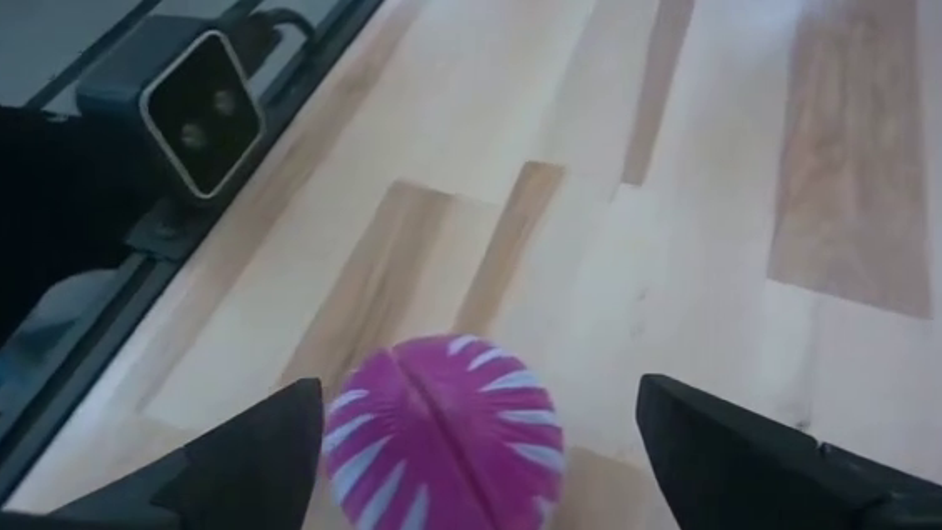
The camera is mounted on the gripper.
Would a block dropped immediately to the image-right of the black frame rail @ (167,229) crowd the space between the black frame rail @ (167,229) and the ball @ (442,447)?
yes
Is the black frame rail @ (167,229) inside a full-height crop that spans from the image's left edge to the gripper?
yes
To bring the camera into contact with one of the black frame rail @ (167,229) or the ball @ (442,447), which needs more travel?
the black frame rail
